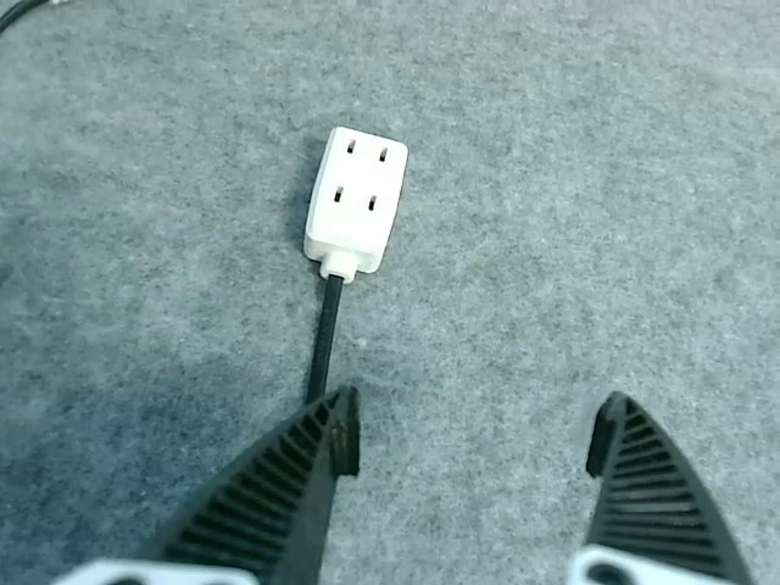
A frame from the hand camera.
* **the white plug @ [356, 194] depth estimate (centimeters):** 19
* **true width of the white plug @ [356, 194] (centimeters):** 3
